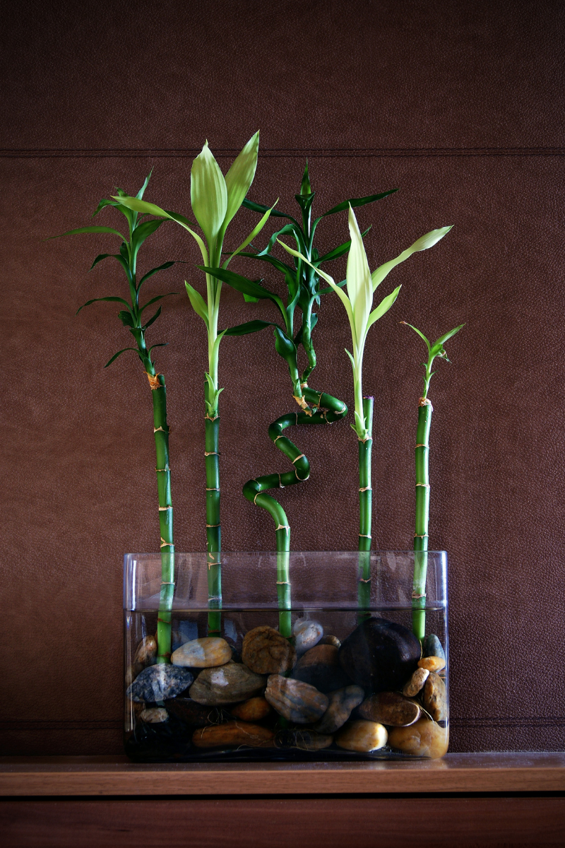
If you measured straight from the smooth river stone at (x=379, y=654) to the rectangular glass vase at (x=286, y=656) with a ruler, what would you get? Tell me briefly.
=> roughly 5.8 cm
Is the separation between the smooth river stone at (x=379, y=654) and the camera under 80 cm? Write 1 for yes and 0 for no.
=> 1
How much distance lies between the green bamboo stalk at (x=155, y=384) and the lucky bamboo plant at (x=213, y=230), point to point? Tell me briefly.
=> Around 11.6 cm, point to point.
